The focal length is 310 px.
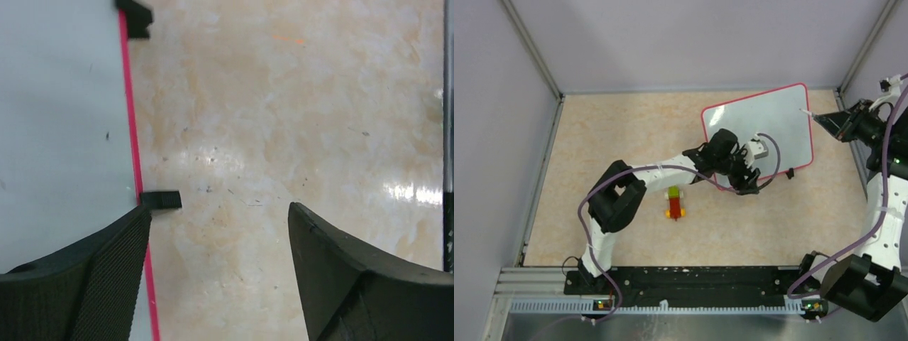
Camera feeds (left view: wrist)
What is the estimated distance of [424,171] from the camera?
29.0 centimetres

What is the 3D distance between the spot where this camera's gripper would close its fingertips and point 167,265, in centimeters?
10.1

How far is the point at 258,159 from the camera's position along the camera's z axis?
255mm

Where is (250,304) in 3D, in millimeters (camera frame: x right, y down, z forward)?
(17, 103, 234)

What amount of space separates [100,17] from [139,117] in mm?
74

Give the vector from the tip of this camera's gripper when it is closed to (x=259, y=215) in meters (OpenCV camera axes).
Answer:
(0.030, 0.017, 0.099)

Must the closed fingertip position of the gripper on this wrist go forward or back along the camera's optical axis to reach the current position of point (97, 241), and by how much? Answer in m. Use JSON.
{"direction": "back", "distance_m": 0.054}

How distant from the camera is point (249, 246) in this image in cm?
24.2

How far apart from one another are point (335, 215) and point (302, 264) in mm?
152

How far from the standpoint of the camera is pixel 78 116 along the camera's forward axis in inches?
7.70

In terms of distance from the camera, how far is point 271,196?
0.25 metres

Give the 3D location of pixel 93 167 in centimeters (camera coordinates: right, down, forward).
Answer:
(-9.0, -0.2, 20.3)

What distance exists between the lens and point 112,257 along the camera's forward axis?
0.311 feet

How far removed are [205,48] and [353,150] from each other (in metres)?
0.16

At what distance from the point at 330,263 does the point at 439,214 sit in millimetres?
254

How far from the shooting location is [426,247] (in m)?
0.28

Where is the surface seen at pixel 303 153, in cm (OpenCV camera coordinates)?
(6.5, -1.5, 26.6)

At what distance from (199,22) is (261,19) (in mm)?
58

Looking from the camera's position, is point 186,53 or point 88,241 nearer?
point 88,241

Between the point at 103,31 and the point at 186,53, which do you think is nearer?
the point at 103,31

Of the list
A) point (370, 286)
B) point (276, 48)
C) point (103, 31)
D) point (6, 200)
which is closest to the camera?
point (370, 286)

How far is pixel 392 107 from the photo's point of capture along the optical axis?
294mm

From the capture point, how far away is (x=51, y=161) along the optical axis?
0.19 meters

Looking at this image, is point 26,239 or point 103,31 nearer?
point 26,239

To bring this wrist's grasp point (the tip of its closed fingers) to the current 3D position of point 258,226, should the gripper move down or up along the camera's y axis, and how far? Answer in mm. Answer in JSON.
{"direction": "down", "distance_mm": 26}

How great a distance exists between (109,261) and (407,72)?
0.33 meters

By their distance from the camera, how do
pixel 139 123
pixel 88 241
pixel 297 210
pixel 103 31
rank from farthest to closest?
pixel 139 123 → pixel 103 31 → pixel 297 210 → pixel 88 241
